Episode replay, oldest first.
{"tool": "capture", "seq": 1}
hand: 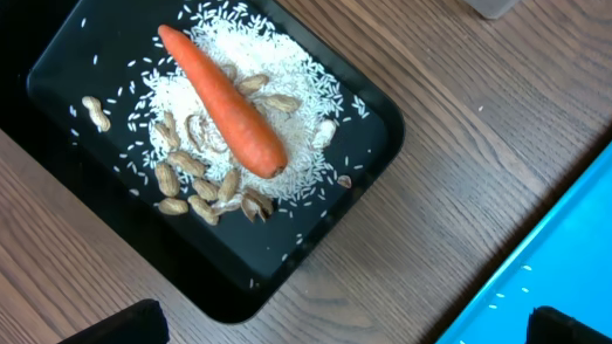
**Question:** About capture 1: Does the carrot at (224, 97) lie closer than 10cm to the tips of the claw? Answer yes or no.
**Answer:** No.

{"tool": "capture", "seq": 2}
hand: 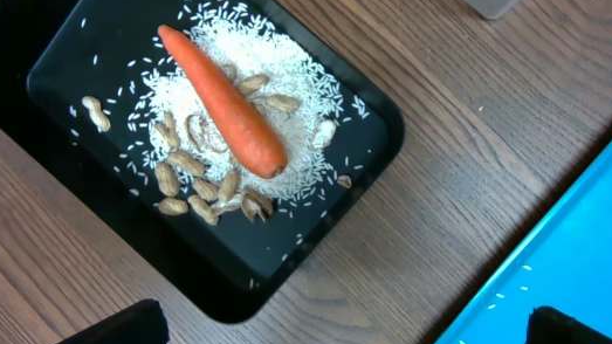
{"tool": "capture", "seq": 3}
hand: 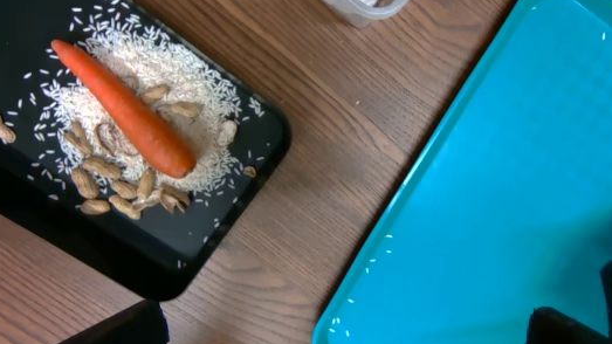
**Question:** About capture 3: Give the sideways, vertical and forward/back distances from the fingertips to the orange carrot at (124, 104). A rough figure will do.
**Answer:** 16cm left, 0cm up, 21cm forward.

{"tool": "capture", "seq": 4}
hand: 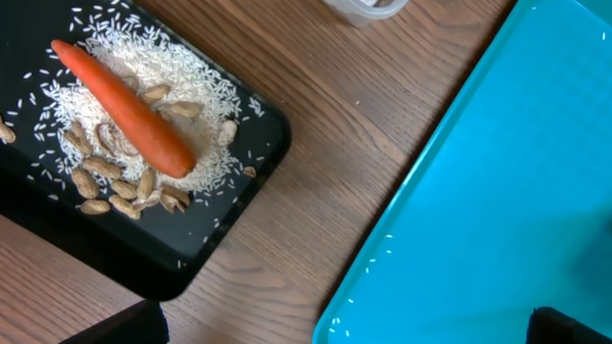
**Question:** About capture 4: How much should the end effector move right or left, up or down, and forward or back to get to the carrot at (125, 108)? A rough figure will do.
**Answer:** 16cm left, 0cm up, 20cm forward.

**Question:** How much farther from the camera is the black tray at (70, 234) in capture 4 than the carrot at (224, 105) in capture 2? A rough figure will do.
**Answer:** 6cm.

